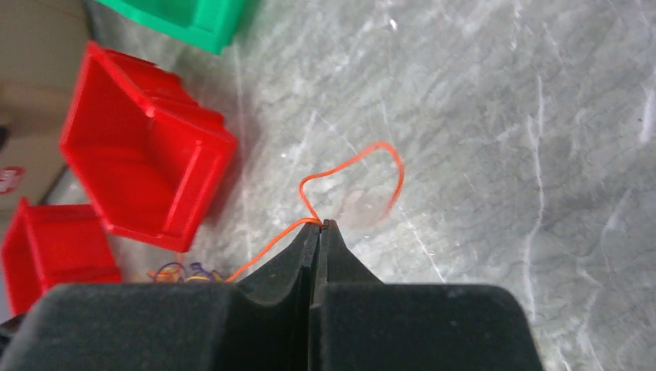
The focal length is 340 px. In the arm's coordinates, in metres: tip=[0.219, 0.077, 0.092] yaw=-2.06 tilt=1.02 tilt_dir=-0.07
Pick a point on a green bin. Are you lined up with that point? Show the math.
Green bin: pixel (196, 21)
Where the gripper would land if it went straight down: (400, 214)
Error right in the image ≈ -0.161 m
Error up in the image ≈ 0.157 m
Image right, in the arm's axes = (cos(yaw), sin(yaw)) = (cos(-2.06), sin(-2.06)) = (-0.470, -0.883)
Image up, in the arm's axes = (-sin(yaw), cos(yaw)) = (0.883, -0.470)
Move = error right · image right + error up · image up = -0.161 · (-0.470, -0.883) + 0.157 · (0.883, -0.470) = (0.214, 0.068) m
Target = tip + move = (0.219, 0.077) + (0.214, 0.068) = (0.433, 0.145) m
Distance to move = √(0.214² + 0.068²) = 0.225 m
Lined up (within 0.02 m)? 0.225 ≥ 0.02, so no
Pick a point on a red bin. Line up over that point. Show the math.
Red bin: pixel (148, 146)
Where the gripper would land if it went straight down: (400, 214)
Error right in the image ≈ -0.309 m
Error up in the image ≈ 0.068 m
Image right, in the arm's axes = (cos(yaw), sin(yaw)) = (cos(-2.06), sin(-2.06)) = (-0.470, -0.883)
Image up, in the arm's axes = (-sin(yaw), cos(yaw)) = (0.883, -0.470)
Move = error right · image right + error up · image up = -0.309 · (-0.470, -0.883) + 0.068 · (0.883, -0.470) = (0.205, 0.241) m
Target = tip + move = (0.219, 0.077) + (0.205, 0.241) = (0.424, 0.318) m
Distance to move = √(0.205² + 0.241²) = 0.316 m
Lined up before moving (within 0.02 m)? 0.316 ≥ 0.02, so no
